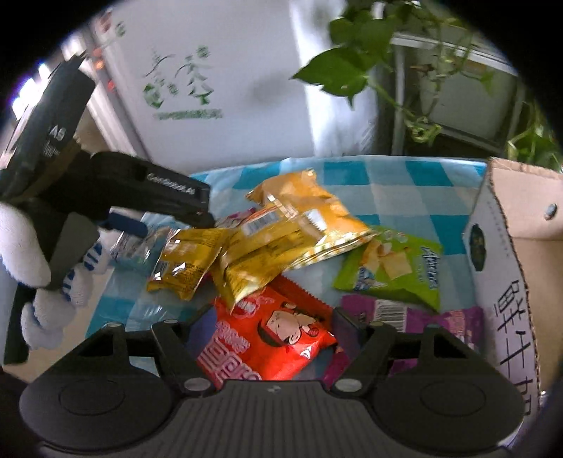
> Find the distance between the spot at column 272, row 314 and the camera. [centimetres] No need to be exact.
16 centimetres
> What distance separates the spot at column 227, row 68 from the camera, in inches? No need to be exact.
11 inches
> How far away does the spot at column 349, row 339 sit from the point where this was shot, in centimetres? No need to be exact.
10 centimetres
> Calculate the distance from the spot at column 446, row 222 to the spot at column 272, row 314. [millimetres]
194 millimetres
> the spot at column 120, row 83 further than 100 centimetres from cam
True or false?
False
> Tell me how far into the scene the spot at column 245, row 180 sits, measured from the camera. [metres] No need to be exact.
0.33 metres
